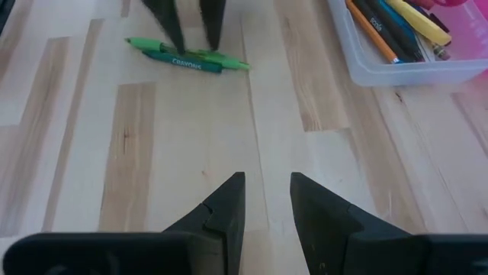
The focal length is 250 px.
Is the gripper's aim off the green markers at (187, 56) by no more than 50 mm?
no

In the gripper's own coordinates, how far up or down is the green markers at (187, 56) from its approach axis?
up: 0.046 m

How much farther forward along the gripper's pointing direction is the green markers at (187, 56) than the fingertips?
around 0.176 m

